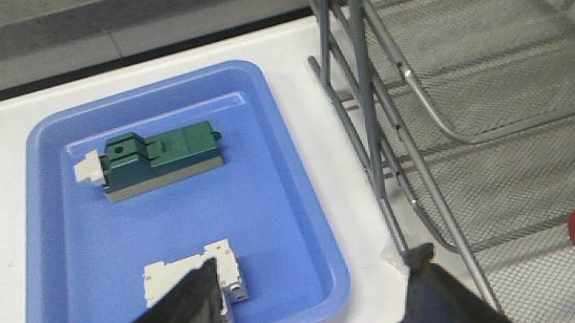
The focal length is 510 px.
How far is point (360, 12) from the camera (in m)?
0.356
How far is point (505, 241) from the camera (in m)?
0.427
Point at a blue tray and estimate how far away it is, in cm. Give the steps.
Location: (90, 244)
Edge pixels: (27, 269), (309, 183)
Apparent size = sqrt((309 - 27)^2 + (269 - 183)^2) = 295 px
Physical size ≈ 25.7 cm
Depth = focal length * physical size / apparent size = 510 * 25.7 / 295 = 44.4 cm
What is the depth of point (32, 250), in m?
0.461
